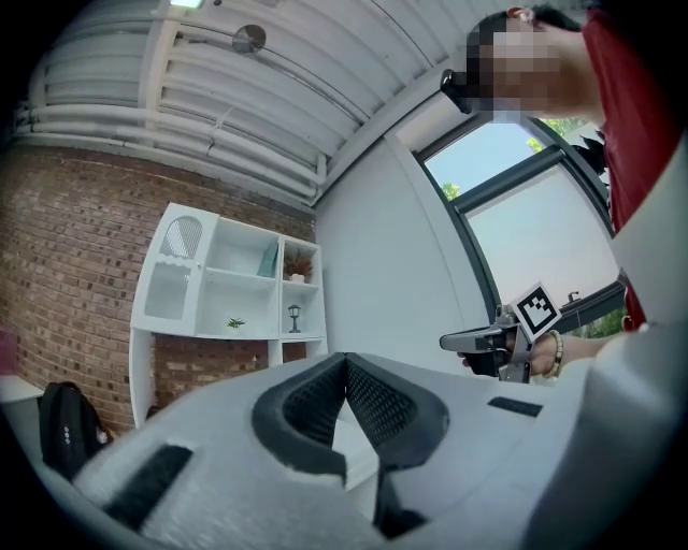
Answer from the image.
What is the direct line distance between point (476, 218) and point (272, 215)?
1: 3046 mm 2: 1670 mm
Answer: 2
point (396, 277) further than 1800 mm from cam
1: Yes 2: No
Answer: 2
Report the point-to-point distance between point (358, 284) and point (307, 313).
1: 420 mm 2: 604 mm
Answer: 1
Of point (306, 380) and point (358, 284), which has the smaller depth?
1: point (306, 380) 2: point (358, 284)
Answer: 1
